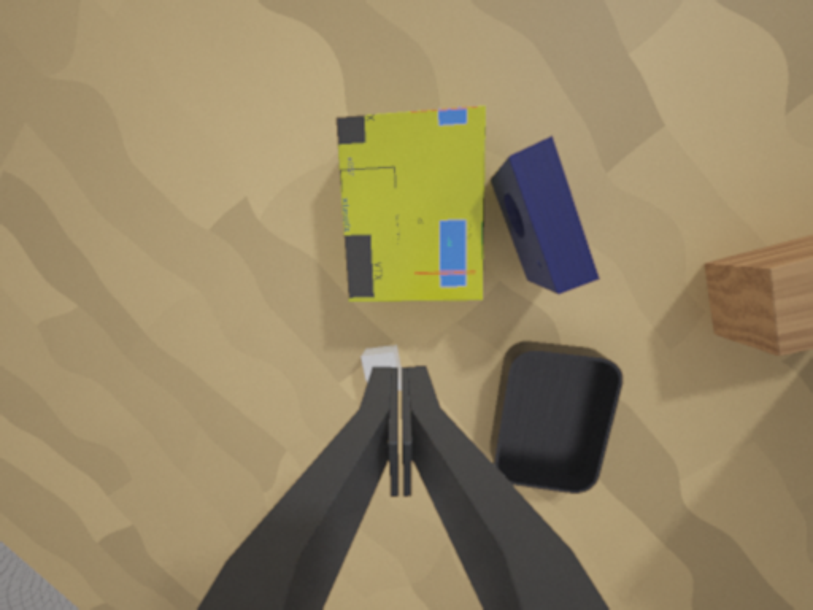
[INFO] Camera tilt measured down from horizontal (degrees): 77 deg
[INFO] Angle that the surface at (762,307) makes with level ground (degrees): 90 deg
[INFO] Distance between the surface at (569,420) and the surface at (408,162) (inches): 8 inches
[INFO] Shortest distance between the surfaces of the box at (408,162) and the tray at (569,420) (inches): 2 inches
